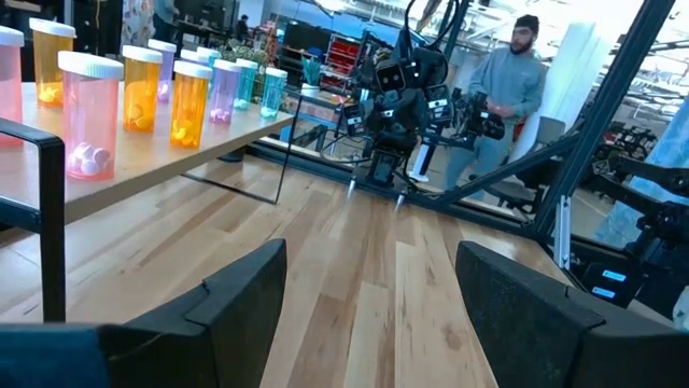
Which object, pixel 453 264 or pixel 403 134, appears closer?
pixel 453 264

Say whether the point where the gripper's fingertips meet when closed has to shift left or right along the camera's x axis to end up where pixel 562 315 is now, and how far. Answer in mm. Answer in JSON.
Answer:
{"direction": "right", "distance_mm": 29}

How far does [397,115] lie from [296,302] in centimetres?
40.3

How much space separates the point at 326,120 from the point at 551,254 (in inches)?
50.16

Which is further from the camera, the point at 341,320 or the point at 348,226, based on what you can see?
the point at 348,226

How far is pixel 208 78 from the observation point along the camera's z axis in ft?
0.84

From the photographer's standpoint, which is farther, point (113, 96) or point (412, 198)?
point (412, 198)

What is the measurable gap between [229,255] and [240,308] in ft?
1.18

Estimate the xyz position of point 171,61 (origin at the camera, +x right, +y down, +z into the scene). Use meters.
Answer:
(-0.192, -0.148, 0.379)

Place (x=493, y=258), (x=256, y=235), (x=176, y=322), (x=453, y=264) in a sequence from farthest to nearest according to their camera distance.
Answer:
(x=453, y=264) → (x=256, y=235) → (x=493, y=258) → (x=176, y=322)

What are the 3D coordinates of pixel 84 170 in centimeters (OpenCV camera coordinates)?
(-14.0, -1.4, 18.5)

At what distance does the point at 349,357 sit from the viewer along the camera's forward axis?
1.037ft

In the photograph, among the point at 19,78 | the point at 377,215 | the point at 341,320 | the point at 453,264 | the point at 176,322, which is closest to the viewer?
the point at 176,322

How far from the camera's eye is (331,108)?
68.64 inches

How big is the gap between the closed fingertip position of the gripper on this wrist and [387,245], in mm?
439

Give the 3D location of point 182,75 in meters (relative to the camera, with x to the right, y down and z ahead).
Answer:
(-0.118, -0.087, 0.248)

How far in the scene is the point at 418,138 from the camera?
27.38 inches

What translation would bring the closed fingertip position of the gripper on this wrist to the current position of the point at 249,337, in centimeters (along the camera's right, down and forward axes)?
(-3.1, 1.1, -3.5)

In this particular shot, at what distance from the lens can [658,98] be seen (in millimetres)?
3110

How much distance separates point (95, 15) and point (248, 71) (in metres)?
4.66

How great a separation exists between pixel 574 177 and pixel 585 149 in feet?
0.19

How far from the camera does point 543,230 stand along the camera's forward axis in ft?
2.40

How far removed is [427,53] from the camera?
2.025ft

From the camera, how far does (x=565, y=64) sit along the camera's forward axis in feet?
12.22

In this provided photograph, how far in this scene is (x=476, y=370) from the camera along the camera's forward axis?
1.124 ft

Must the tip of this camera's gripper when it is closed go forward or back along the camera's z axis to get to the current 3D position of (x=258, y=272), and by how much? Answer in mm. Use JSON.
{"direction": "back", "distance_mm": 29}

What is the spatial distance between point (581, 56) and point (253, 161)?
4.18m
